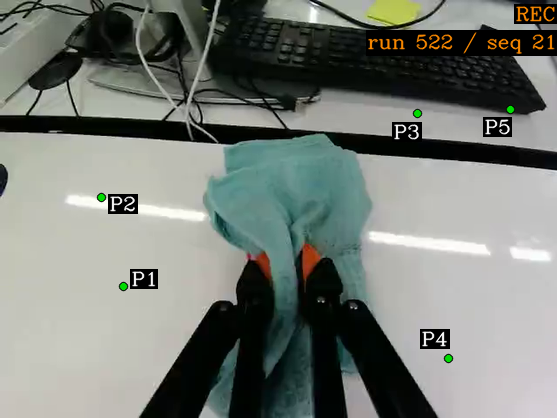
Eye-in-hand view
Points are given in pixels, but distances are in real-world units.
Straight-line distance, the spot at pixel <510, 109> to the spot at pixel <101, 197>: 53.3 cm.
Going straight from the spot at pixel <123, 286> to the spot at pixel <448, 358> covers 31.1 cm.
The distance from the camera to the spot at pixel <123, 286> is 20.3 cm.
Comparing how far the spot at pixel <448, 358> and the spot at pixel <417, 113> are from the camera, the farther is the spot at pixel <417, 113>.
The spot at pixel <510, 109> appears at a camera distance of 27.0 cm.
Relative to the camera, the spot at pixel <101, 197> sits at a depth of 23.9 cm.
